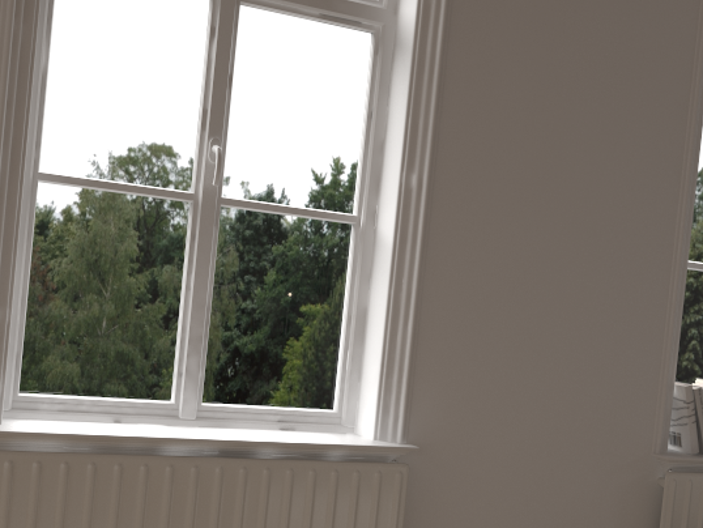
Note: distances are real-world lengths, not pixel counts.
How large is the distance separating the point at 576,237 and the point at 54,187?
1.59 m

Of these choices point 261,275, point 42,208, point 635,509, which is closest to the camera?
point 42,208

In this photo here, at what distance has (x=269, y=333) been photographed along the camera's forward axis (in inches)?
138

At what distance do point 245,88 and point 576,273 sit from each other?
1.19 metres

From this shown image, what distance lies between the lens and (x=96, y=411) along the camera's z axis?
328cm

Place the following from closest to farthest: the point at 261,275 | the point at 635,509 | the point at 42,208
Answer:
the point at 42,208 → the point at 261,275 → the point at 635,509

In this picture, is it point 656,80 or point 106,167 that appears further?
point 656,80

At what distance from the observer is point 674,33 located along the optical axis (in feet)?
12.5

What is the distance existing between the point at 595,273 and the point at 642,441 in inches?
23.4

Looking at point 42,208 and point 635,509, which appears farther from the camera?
point 635,509

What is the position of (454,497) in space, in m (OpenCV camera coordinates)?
(0.31, 0.72, 3.52)

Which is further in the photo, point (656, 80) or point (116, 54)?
point (656, 80)

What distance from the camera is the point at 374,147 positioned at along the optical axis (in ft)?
11.8

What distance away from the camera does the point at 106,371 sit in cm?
331

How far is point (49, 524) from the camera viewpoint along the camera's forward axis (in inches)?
117

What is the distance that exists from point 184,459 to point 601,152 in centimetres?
164

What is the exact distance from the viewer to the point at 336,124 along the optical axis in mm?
3575

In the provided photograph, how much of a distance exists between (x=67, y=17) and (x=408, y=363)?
1.36 metres

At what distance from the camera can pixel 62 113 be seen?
3.26 meters

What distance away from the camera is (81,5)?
10.7 ft

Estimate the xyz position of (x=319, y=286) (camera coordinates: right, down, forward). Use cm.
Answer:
(-10, 7, 356)

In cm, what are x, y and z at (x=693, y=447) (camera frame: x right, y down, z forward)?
(116, 62, 386)

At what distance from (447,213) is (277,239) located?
52cm
